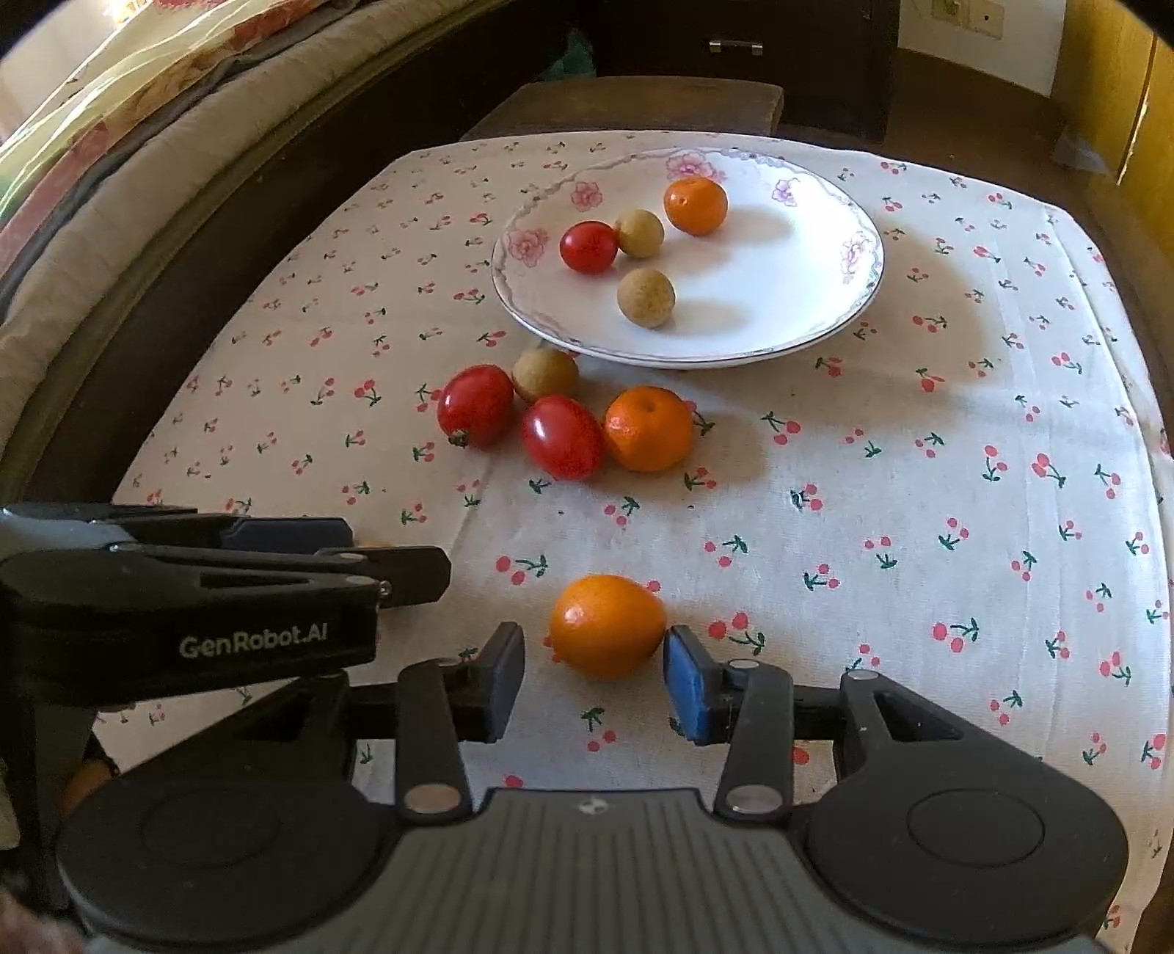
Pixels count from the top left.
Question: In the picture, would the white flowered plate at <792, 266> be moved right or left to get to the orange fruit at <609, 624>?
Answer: Left.

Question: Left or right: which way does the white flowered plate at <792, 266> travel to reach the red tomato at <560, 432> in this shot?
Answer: Left.

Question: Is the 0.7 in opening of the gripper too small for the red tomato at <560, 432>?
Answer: Yes.

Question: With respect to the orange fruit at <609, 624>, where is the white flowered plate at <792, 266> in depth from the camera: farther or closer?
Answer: Farther.

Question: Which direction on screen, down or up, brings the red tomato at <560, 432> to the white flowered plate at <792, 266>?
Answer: Up.

